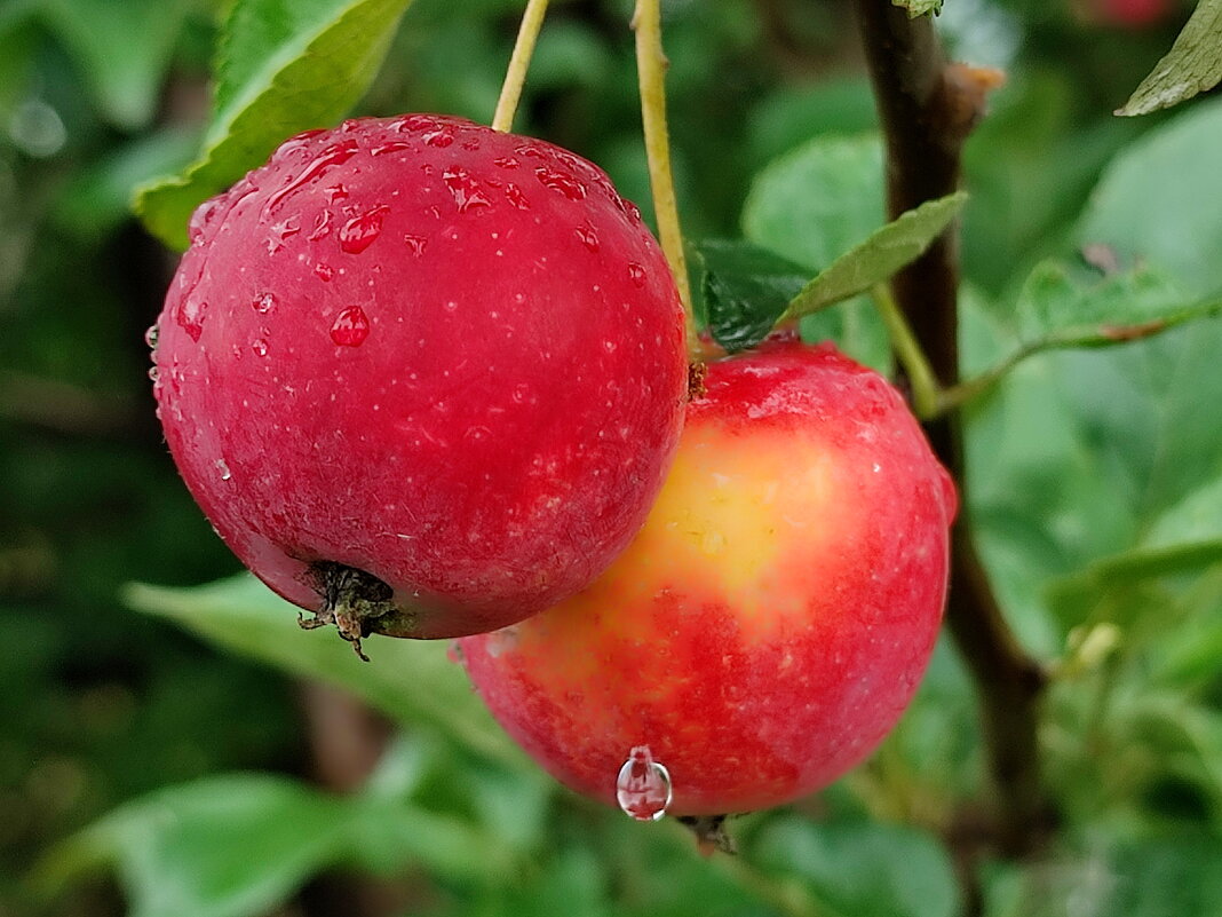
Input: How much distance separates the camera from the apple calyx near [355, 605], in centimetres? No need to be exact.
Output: 14 centimetres.
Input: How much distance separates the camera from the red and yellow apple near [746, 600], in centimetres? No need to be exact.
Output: 15 centimetres.
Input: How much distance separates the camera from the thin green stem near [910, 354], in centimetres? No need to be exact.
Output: 18 centimetres.
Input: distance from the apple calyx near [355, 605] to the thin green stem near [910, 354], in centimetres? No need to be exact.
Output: 6 centimetres.
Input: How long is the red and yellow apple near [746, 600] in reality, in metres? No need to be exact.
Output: 0.04 metres.
